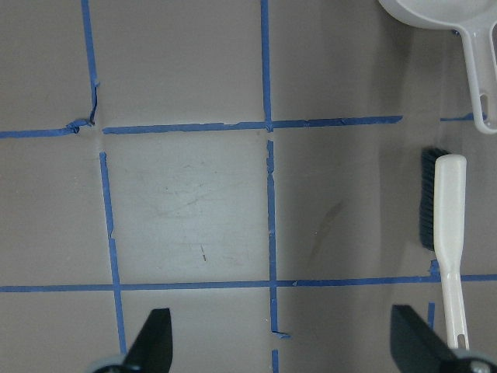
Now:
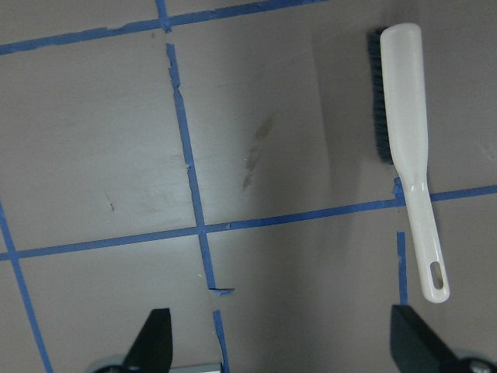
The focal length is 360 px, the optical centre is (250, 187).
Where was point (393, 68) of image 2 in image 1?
[443, 186]
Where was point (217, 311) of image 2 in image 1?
[276, 351]
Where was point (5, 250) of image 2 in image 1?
[111, 282]
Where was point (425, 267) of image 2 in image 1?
[453, 337]
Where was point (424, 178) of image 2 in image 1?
[458, 269]
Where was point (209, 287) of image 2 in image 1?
[272, 330]
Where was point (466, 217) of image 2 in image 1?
[484, 297]
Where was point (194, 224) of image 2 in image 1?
[268, 279]
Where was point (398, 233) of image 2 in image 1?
[430, 304]
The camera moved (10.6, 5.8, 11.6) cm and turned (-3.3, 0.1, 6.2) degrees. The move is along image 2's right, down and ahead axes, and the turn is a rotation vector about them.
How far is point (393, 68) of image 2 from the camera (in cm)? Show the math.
In image 1: (443, 186)
Lens distortion: small
With the camera's turn undone = (443, 186) rotated by (3.3, -0.1, -6.2) degrees = (441, 144)
Disparity in y = 144 - 68 = 76 px
Pixels from centre = 144 - 187 = -43 px
Depth = (focal length * move down - pixels from centre * move ahead) / disparity = (360 * 5.8 - (-43) * 11.6) / 76 = (2088 - (-498.8)) / 76 = 2586.8 / 76 = 34.0 cm
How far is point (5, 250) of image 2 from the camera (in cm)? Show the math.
In image 1: (111, 282)
Lens distortion: small
With the camera's turn undone = (111, 282) rotated by (3.3, -0.1, -6.2) degrees = (122, 274)
Disparity in x = 122 - 5 = 117 px
Pixels from centre = 122 - 250 = -128 px
Depth = (focal length * move right - pixels from centre * move ahead) / disparity = (360 * 10.6 - (-128) * 11.6) / 117 = (3816 - (-1484.8)) / 117 = 5300.8 / 117 = 45.3 cm
